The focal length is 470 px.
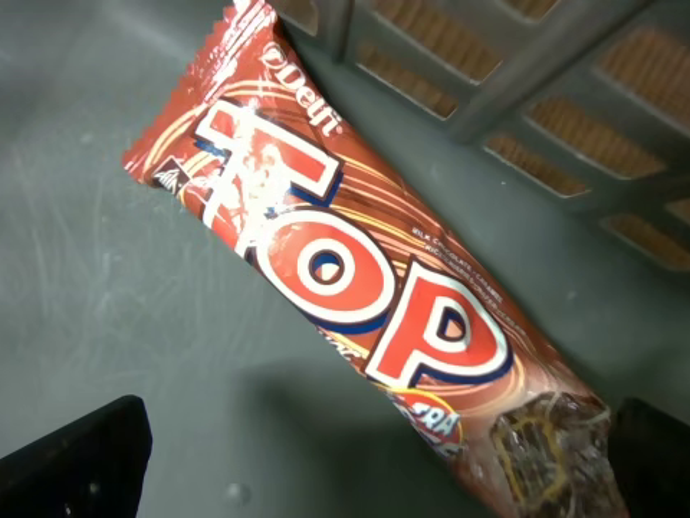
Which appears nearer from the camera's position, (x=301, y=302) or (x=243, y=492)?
(x=301, y=302)

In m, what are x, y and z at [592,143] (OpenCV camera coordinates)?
(0.048, -0.022, 0.086)

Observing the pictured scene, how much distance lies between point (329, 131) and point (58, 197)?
0.251ft

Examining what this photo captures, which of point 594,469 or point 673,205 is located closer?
point 673,205

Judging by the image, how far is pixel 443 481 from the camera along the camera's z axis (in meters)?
0.14

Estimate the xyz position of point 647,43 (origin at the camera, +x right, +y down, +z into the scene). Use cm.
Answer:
(4.0, -2.8, 5.8)

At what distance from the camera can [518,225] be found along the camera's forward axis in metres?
0.13

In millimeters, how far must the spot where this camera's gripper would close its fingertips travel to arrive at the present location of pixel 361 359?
19

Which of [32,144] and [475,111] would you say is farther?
[32,144]

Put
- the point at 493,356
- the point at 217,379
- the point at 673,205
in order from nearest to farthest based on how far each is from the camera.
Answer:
1. the point at 673,205
2. the point at 493,356
3. the point at 217,379

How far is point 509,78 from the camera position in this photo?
8.3cm

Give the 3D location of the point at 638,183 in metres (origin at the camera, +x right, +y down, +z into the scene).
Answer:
(0.059, -0.015, 0.089)

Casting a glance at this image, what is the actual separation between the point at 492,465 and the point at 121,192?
0.12 metres

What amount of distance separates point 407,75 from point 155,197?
0.242 ft

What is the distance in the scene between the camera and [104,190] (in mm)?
129

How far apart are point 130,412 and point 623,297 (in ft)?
0.43

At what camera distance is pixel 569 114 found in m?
0.08

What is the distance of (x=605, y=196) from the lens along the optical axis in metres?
0.10

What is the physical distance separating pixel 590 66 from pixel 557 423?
0.295 ft

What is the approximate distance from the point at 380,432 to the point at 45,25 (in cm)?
14.1

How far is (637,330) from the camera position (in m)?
0.13

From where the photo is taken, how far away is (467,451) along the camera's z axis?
118 millimetres

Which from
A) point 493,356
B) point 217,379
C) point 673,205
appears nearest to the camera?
point 673,205

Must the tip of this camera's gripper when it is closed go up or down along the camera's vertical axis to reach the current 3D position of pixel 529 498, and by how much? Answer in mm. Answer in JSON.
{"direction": "down", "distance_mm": 31}

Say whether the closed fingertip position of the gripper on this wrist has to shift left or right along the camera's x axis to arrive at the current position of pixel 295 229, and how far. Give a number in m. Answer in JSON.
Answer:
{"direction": "left", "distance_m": 0.018}

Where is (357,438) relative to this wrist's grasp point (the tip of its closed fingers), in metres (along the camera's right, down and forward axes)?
(-0.003, 0.018, 0.040)

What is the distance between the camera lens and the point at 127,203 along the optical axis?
0.425ft
